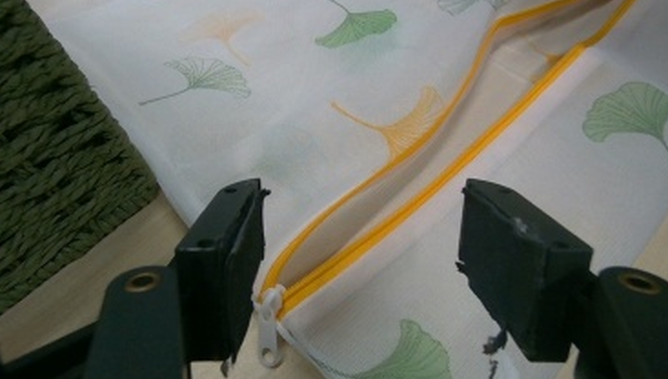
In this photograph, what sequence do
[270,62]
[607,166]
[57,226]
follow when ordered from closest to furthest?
1. [57,226]
2. [607,166]
3. [270,62]

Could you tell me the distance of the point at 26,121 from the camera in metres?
0.12

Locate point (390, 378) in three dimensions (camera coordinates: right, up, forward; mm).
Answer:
(19, -65, 136)

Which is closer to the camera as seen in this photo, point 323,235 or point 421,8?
point 323,235

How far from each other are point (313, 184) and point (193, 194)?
2.10 inches

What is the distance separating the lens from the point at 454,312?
0.15 m

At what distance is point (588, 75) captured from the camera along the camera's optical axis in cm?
21.9

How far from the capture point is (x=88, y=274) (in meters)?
0.16

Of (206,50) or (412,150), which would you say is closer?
(412,150)

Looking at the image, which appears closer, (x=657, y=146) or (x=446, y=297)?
(x=446, y=297)

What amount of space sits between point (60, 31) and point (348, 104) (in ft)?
0.63

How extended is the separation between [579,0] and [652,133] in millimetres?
111

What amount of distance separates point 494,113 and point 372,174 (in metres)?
0.08

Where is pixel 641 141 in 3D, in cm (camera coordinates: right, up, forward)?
(15.2, 2.4, 19.4)

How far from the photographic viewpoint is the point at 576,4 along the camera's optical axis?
0.832 ft

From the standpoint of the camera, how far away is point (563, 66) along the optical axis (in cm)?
22.2

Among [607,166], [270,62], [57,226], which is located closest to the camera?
[57,226]

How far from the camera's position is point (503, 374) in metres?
0.14

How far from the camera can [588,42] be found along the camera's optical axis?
235 millimetres

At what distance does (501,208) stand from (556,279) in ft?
0.06

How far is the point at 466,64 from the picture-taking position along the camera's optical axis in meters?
0.22

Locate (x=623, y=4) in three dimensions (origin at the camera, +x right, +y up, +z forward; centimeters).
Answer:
(18.9, 12.1, 25.5)
